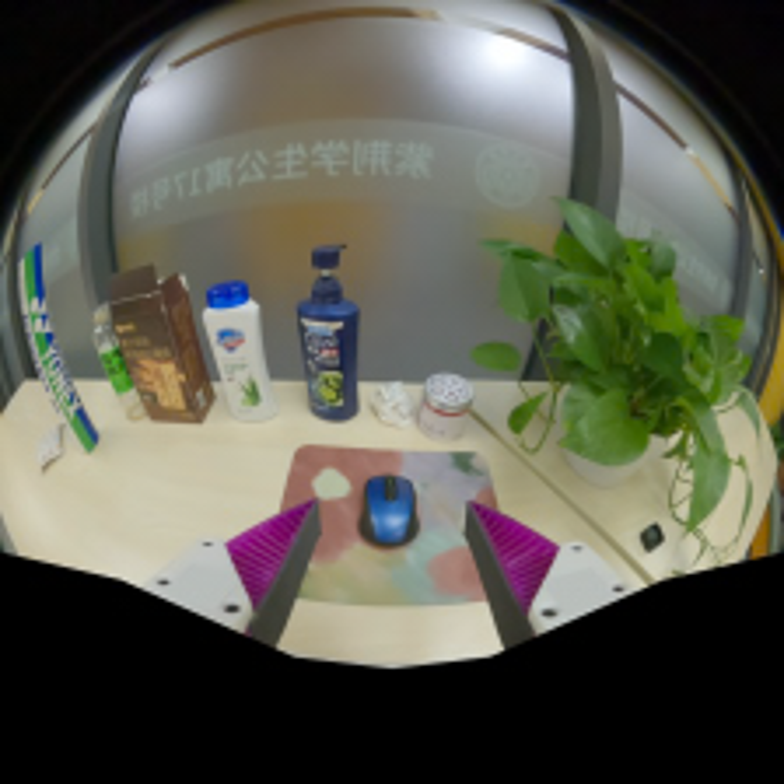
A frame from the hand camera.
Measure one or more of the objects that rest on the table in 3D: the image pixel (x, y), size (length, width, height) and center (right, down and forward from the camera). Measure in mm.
- crumpled white tissue: [390, 404]; [58, 53, 35]; [1, 23, 451] mm

